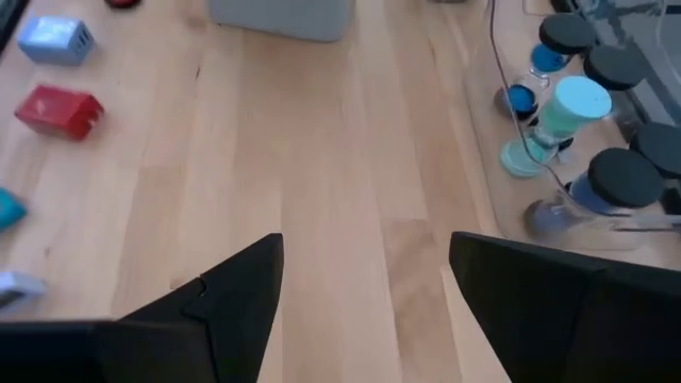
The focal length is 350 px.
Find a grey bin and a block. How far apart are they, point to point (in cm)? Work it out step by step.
Grey bin: at (301, 19), depth ≈ 41.0 cm
Block: at (60, 112), depth ≈ 33.9 cm
Gap in the image plane ≈ 26.4 cm
Depth gap = 41.0 − 33.9 = 7.1 cm
Total distance = √(gap in the image plane² + depth gap²) = √(26.4² + 7.1²) = 27.3 cm
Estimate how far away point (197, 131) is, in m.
0.367
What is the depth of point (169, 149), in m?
0.355
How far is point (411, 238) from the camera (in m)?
0.321
